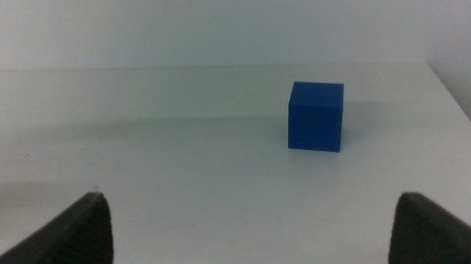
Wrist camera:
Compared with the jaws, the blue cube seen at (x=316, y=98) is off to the right.
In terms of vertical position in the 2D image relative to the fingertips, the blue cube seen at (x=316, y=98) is further up.
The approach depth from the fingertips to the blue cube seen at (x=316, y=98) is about 12.4 in.
